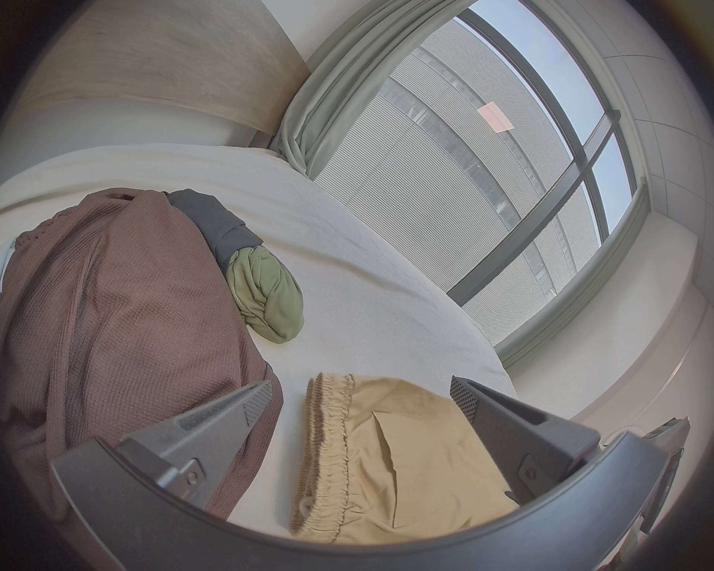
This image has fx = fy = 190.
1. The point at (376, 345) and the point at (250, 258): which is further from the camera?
The point at (376, 345).
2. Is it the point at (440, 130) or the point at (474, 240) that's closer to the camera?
The point at (440, 130).
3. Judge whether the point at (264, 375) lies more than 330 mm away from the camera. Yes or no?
No.
